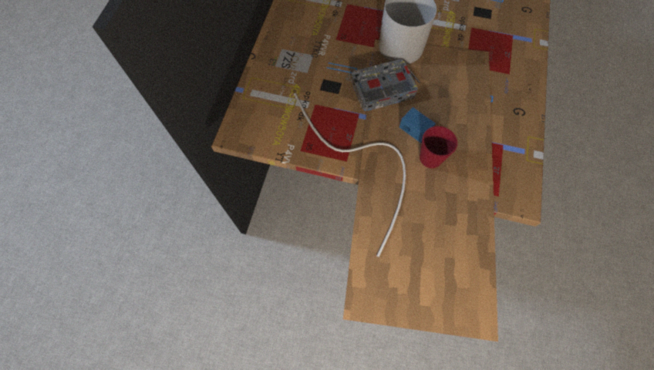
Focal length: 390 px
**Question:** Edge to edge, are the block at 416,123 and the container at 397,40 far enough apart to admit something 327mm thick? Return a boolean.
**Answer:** false

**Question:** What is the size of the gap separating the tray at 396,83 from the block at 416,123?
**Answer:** 44mm

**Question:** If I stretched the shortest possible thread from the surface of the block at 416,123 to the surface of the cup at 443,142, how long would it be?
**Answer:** 11mm

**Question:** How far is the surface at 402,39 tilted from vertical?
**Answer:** 1 degree

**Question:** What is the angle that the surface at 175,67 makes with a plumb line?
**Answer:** 0 degrees

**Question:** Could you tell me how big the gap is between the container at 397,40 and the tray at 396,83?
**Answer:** 8mm

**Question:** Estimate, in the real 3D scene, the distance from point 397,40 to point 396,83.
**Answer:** 99mm

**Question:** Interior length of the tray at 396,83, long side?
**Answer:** 123mm

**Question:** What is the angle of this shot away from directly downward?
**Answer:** 23 degrees

